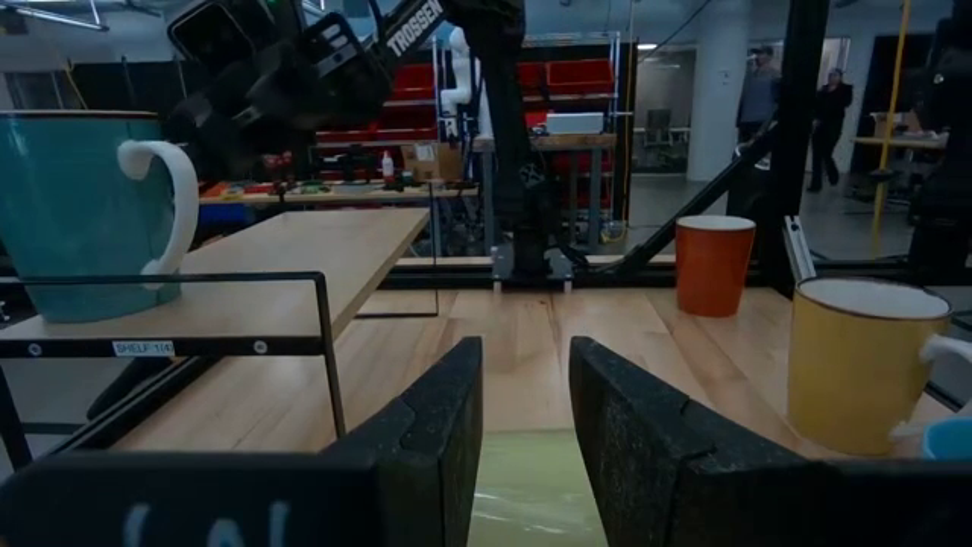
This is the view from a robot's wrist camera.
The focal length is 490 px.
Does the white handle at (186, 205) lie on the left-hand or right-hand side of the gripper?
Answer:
left
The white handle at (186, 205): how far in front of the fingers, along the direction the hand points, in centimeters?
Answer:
~18 centimeters
